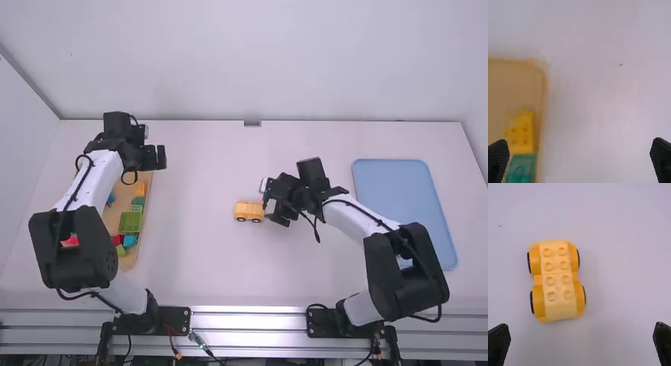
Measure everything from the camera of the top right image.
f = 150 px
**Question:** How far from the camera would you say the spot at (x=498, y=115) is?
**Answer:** I'd say 227 mm.

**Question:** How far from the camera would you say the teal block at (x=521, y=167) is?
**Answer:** I'd say 210 mm.

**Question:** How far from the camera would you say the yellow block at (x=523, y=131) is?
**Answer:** I'd say 212 mm.

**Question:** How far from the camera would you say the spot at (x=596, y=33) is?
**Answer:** I'd say 254 mm.

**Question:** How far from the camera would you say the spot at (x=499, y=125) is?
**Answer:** I'd say 226 mm.

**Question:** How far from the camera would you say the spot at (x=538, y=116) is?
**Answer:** I'd say 234 mm.

